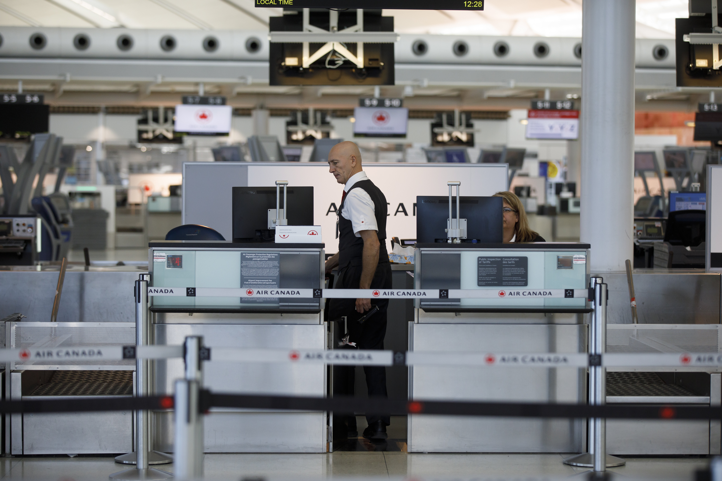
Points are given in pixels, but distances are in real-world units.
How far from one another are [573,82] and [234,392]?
20.0 metres

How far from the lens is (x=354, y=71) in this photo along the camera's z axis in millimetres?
13969

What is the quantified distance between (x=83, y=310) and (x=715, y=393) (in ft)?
14.6

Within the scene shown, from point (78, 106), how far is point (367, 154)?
10112 mm

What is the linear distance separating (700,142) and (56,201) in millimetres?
25348

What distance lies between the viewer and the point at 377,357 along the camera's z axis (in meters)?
4.34

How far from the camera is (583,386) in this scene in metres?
6.69

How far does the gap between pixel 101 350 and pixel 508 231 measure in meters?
3.98

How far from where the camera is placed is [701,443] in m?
6.61

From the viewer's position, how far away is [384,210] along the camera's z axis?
7258mm

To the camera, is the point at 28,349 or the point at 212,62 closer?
the point at 28,349

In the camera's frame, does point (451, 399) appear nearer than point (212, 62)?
Yes

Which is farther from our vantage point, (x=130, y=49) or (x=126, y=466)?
(x=130, y=49)

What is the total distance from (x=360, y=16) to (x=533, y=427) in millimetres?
7462

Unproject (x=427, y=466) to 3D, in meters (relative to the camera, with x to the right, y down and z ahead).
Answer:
(0.31, 1.05, 6.25)

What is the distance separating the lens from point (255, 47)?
22.9 m

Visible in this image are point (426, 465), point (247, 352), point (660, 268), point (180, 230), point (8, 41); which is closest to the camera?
point (247, 352)

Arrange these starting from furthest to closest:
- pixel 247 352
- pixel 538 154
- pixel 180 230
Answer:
pixel 538 154 → pixel 180 230 → pixel 247 352

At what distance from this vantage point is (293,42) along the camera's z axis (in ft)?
43.7

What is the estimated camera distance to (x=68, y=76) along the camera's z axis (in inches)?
894

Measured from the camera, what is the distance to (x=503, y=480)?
333 cm

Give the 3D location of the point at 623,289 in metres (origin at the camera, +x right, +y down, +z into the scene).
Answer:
(1.78, 0.33, 9.09)

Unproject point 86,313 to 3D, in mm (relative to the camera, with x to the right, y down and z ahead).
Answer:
(-1873, 501, 9164)
